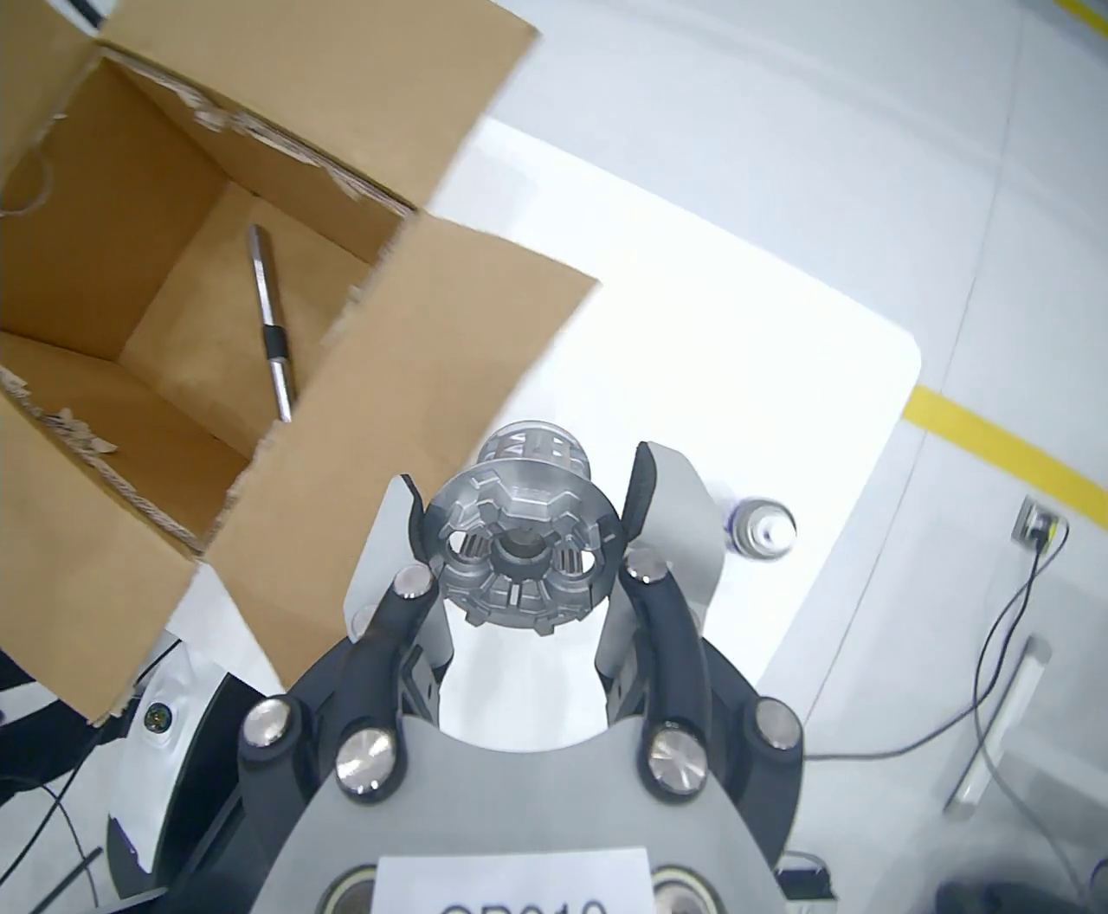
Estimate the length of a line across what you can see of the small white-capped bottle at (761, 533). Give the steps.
Actual size ≈ 4.0 cm
Edges: (761, 498), (761, 560)
Apparent size = 560 − 498 = 62 px
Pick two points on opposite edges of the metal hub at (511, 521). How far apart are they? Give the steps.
Actual size ≈ 5.4 cm
Edges: (478, 460), (567, 623)
Apparent size = √((567 − 478)² + (623 − 460)²) = 186 px
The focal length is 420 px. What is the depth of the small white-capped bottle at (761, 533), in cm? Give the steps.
Depth = focal length × actual size ÷ apparent size = 420 × 4.0 ÷ 62 = 27.1 cm
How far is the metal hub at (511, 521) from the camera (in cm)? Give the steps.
Depth = focal length × actual size ÷ apparent size = 420 × 5.4 ÷ 186 = 12.2 cm
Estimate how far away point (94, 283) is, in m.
0.350
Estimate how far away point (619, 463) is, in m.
0.381
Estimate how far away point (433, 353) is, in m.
0.218
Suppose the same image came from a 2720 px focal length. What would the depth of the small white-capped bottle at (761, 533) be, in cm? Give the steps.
Depth = focal length × actual size ÷ apparent size = 2720 × 4.0 ÷ 62 = 175.5 cm
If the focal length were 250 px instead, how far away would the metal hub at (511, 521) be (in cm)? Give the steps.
Depth = focal length × actual size ÷ apparent size = 250 × 5.4 ÷ 186 = 7.3 cm
